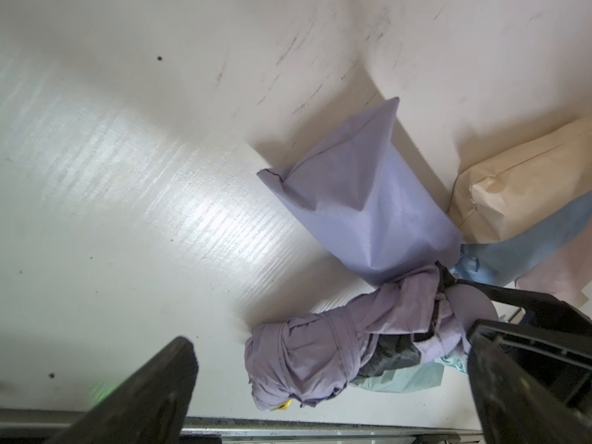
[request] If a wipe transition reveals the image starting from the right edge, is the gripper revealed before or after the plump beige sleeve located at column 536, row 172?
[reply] after
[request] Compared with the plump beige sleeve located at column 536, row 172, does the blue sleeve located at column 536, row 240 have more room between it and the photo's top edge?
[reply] yes
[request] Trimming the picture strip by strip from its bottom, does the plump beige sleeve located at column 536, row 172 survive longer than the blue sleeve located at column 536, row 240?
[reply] yes
